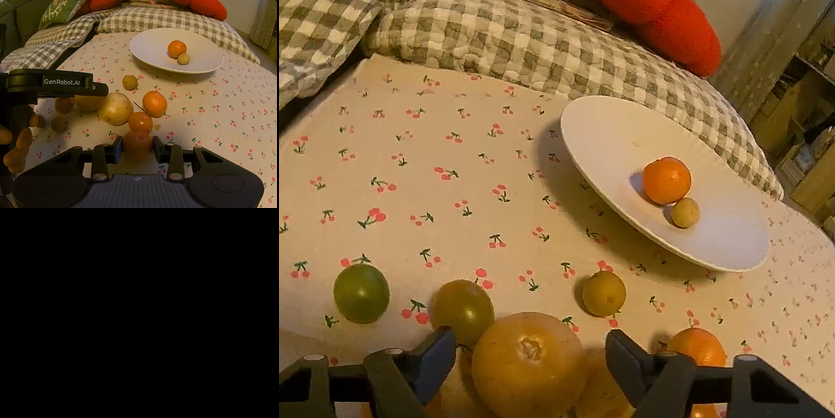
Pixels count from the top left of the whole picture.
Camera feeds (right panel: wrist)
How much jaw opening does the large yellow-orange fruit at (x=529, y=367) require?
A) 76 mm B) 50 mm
B
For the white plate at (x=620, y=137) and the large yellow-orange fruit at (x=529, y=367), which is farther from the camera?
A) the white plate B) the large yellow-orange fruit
A
